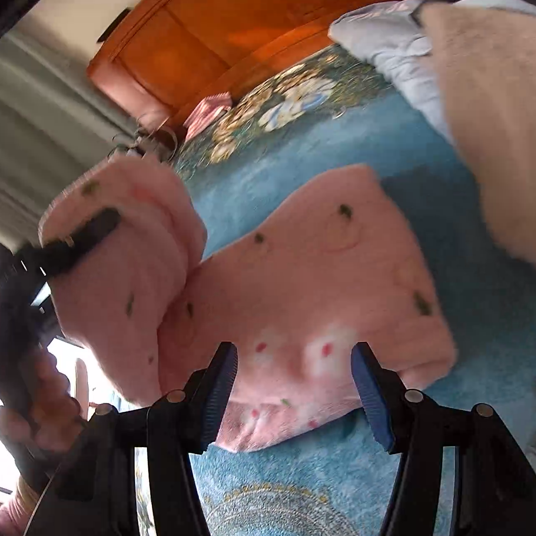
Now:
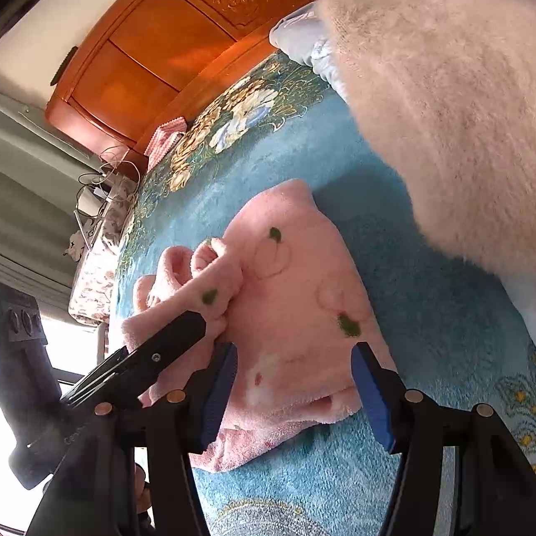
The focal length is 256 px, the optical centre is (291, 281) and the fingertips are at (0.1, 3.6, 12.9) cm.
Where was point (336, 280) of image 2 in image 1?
[408, 259]
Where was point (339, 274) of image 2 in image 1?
[411, 255]
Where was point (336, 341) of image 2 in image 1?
[413, 317]
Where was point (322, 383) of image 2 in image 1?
[401, 356]
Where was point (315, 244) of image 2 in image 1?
[387, 224]
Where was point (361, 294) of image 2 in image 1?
[429, 277]
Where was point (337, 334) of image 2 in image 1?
[414, 312]
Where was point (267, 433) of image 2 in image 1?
[315, 411]
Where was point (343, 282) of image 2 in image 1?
[414, 262]
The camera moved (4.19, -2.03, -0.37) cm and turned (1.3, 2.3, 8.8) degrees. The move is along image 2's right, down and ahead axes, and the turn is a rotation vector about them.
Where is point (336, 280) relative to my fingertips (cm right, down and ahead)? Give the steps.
Match in image 1: (408, 259)
Lens distortion: too large to triangulate
Depth by eye ≈ 17.0 cm
Right of the camera = (x - centre x) × depth / focal length = (336 - 291) × 17.0 / 256 = 3.0 cm
Down from the camera = (y - centre y) × depth / focal length = (280 - 281) × 17.0 / 256 = -0.1 cm
From the fingertips = (right, down, depth) - fingertips = (3.0, -0.1, 17.0) - (0.1, 3.6, 12.9) = (2.9, -3.7, 4.1) cm
Between the fingers? no
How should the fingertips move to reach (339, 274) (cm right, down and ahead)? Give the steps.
Match in image 1: (411, 255)
Lens distortion: too large to triangulate
Depth by eye ≈ 17.2 cm
Right of the camera = (x - centre x) × depth / focal length = (339 - 291) × 17.2 / 256 = 3.2 cm
Down from the camera = (y - centre y) × depth / focal length = (274 - 281) × 17.2 / 256 = -0.5 cm
From the fingertips = (right, down, depth) - fingertips = (3.2, -0.5, 17.2) - (0.1, 3.6, 12.9) = (3.1, -4.1, 4.3) cm
Between the fingers? no
